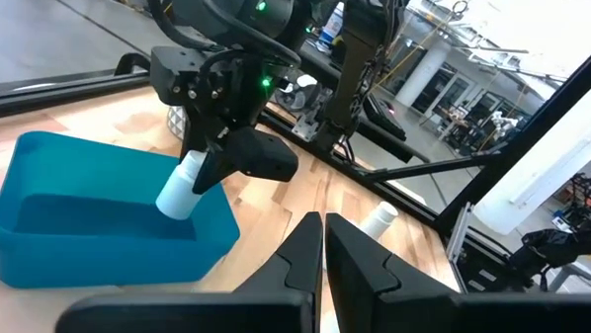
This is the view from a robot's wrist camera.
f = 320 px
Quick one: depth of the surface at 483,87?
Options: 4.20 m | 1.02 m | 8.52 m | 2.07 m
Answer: 4.20 m
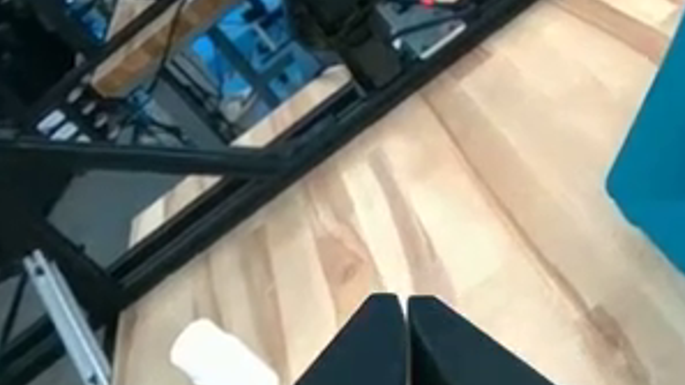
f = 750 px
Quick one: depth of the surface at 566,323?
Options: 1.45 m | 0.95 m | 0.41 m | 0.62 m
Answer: 0.41 m
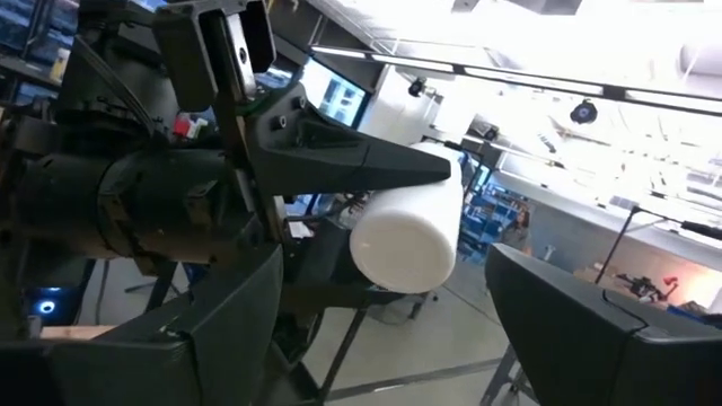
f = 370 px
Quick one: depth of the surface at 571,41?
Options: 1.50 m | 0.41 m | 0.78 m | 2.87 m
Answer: 2.87 m
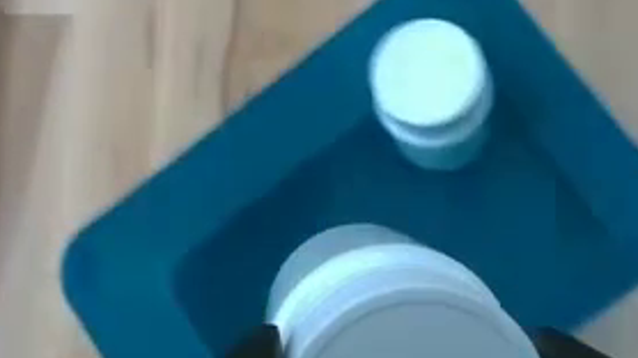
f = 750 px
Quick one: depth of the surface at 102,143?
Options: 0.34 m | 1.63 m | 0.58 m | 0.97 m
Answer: 0.34 m
